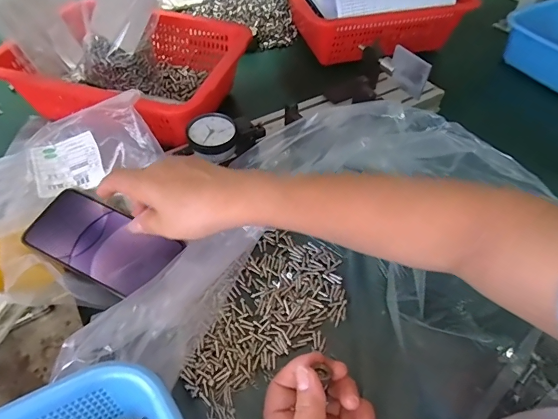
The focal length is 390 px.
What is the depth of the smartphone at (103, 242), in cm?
40.3
